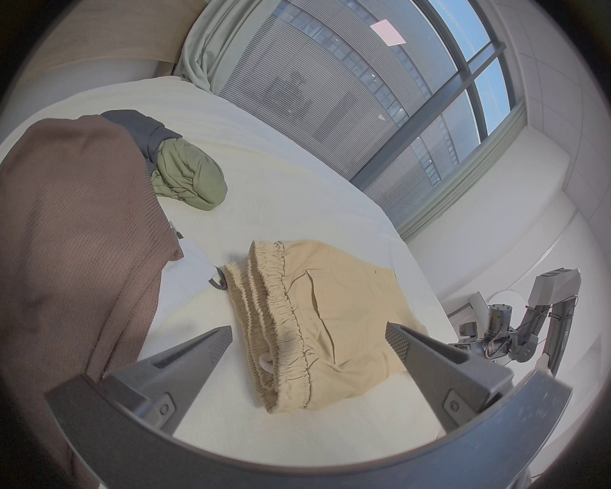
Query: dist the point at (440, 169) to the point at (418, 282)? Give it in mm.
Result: Around 1485 mm, point to point.
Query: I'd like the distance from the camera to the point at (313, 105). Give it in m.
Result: The point at (313, 105) sits about 0.933 m away.
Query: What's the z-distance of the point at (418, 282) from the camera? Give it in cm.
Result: Depth: 71.9 cm.
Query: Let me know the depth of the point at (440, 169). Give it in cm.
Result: It's 136.9 cm away.
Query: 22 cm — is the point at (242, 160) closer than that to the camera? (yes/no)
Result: No.
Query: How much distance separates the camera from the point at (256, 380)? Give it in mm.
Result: About 121 mm.
